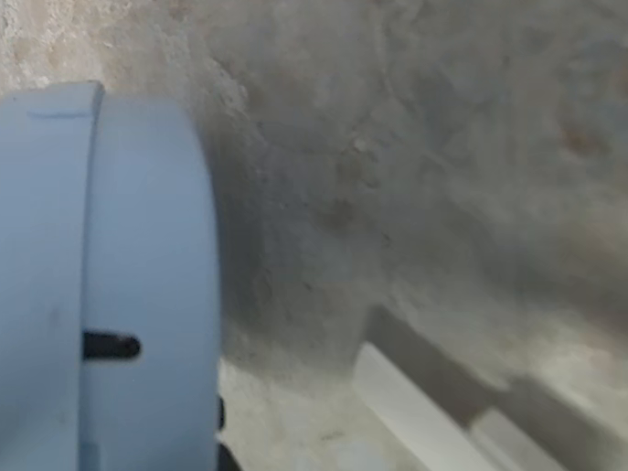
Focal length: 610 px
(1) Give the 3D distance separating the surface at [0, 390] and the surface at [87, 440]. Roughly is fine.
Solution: around 1 cm
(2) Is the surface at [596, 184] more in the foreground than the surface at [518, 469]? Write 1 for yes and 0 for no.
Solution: 1
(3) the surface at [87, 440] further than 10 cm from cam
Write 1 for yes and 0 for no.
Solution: 0
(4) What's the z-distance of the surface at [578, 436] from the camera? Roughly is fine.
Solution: around 12 cm
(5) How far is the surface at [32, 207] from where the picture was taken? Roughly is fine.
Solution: around 7 cm
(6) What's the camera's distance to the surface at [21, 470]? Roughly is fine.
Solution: around 7 cm
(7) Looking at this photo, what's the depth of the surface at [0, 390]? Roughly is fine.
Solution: around 7 cm
